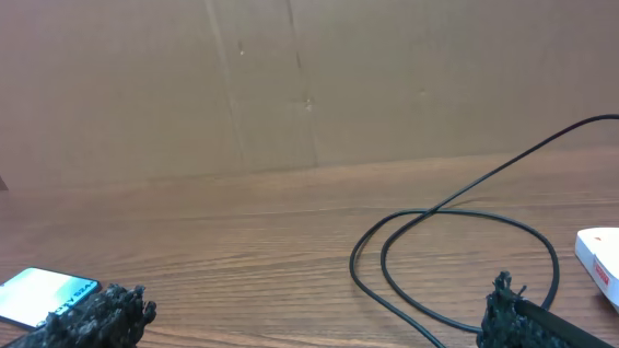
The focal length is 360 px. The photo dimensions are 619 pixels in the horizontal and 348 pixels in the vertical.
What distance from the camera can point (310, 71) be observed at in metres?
0.598

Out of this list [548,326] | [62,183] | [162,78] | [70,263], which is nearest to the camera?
[548,326]

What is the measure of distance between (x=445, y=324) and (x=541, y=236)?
16.2 centimetres

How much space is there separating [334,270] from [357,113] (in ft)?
1.003

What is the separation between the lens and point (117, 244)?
54.1cm

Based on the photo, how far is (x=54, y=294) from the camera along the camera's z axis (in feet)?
1.434

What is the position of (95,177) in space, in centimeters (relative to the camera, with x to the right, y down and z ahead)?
(-49.0, 0.9, 81.9)

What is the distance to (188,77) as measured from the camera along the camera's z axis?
25.85 inches

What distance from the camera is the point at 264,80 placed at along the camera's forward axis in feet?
2.044

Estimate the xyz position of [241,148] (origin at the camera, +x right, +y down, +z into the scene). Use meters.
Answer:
(-0.132, -0.050, 0.692)

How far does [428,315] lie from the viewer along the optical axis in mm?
311

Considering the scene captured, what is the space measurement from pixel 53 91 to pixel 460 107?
80.1 cm

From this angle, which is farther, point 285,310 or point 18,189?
point 18,189

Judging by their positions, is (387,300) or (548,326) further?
(387,300)

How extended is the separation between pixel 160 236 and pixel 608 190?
605 millimetres

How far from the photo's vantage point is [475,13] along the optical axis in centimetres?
50.2

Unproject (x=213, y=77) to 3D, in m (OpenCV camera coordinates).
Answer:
(-0.172, -0.175, 0.644)

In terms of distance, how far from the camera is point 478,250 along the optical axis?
0.376 m

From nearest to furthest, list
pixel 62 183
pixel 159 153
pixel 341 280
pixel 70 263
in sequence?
1. pixel 341 280
2. pixel 70 263
3. pixel 159 153
4. pixel 62 183

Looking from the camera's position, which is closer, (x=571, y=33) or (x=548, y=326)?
(x=548, y=326)

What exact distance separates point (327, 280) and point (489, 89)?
0.390 metres

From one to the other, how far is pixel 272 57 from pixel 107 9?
317 millimetres

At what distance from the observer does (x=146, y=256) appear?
495 mm
